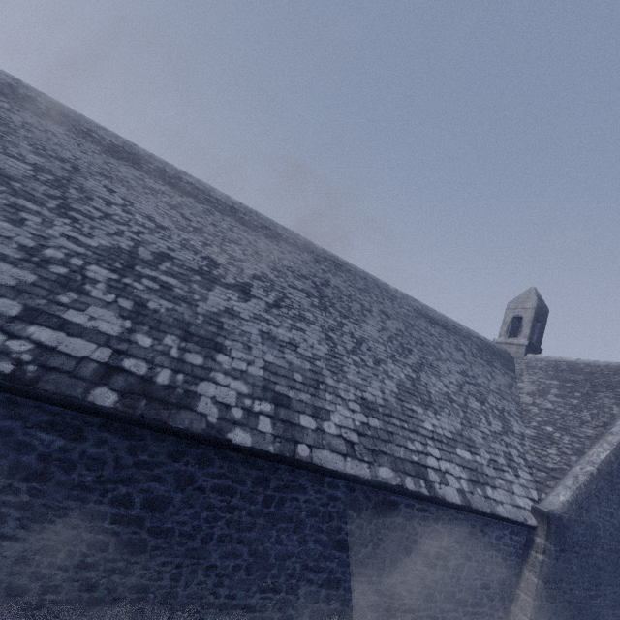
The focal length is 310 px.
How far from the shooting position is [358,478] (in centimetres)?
565

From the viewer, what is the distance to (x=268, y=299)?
8141mm

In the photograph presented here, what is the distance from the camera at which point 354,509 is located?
19.1 feet

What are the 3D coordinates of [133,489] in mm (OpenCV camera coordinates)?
(-2542, 2584, 4457)

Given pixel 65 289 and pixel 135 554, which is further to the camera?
pixel 65 289

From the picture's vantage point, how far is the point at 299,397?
6.24m

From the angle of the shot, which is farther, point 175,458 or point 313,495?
point 313,495

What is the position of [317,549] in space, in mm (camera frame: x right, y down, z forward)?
(129, 4263, 5512)

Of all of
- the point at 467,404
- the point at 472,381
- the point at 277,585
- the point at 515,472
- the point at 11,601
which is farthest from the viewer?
the point at 472,381

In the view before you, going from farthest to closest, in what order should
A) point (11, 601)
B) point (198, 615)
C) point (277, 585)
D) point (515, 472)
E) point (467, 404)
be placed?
point (467, 404), point (515, 472), point (277, 585), point (198, 615), point (11, 601)

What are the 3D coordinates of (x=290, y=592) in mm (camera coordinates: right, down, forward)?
(-340, 4832, 5305)

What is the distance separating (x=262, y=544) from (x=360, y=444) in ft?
8.02

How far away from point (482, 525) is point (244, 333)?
273 inches

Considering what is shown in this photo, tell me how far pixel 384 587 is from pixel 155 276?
770cm

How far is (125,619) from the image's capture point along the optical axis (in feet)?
13.6

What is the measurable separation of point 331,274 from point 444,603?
9385 millimetres

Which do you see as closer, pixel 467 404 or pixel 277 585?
pixel 277 585

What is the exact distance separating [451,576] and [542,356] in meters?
12.7

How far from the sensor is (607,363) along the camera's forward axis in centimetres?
1307

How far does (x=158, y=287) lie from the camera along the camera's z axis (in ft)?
20.7

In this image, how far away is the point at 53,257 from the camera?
5.50 m

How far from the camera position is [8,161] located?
6773 millimetres

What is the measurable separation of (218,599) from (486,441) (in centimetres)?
777
